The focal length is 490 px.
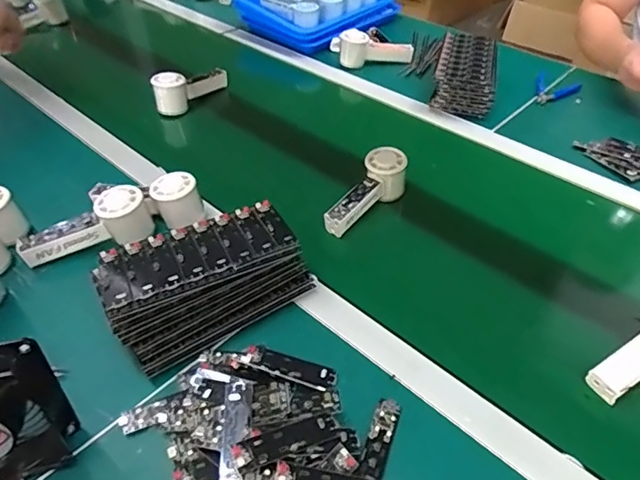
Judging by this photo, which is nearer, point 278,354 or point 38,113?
point 278,354

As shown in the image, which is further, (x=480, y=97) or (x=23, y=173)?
(x=23, y=173)

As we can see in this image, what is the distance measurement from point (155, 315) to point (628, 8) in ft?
3.81

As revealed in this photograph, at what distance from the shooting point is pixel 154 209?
2.192 feet

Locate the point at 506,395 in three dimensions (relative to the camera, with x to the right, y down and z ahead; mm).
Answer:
(294, 246, 760)

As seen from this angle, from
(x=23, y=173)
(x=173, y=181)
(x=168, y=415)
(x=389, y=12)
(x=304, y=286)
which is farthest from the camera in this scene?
(x=389, y=12)

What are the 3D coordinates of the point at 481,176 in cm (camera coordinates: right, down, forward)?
(41.4, -16.2, 123.5)

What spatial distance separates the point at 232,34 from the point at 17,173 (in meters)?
0.61

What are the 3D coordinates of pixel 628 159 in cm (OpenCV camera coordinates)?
(48.8, -12.7, 75.2)

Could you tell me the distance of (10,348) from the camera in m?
0.40

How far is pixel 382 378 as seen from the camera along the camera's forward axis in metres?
0.49

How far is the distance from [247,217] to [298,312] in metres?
0.12

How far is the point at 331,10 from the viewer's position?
1135 millimetres

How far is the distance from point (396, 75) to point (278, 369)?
77.4 cm

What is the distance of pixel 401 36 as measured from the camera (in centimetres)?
115.9

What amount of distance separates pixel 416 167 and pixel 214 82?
1.769 feet

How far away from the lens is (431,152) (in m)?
1.21

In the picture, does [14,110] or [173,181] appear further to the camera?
[14,110]

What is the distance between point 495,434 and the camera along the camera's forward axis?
45.3 cm

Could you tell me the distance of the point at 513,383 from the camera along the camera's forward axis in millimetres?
758

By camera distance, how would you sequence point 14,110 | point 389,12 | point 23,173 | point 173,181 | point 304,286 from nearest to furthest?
point 304,286
point 173,181
point 14,110
point 23,173
point 389,12

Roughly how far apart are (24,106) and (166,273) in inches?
21.70

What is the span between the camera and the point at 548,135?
2.969 feet
